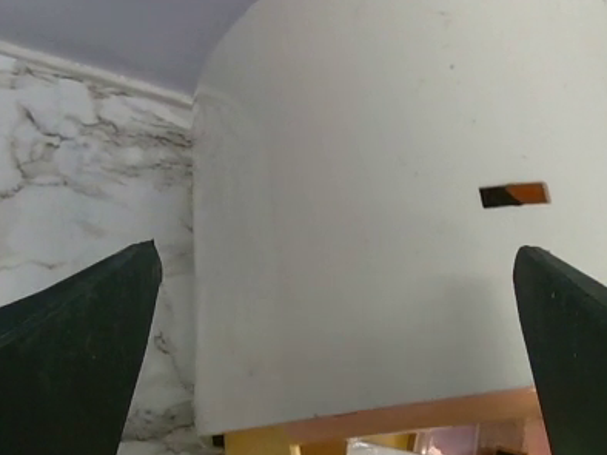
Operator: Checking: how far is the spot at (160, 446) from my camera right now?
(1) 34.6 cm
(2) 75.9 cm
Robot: 1
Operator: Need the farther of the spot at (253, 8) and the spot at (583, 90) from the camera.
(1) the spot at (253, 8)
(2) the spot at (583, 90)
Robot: 1
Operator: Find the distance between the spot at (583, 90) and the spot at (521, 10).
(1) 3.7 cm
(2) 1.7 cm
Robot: 1
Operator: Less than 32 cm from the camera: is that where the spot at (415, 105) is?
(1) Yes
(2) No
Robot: 1
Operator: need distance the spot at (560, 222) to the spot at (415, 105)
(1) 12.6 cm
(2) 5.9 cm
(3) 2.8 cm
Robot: 2
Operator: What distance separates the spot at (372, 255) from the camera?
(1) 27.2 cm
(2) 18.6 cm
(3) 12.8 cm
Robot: 2
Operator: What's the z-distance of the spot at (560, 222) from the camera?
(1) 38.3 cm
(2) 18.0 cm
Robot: 2
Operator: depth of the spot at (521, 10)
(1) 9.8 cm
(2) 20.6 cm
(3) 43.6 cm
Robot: 2
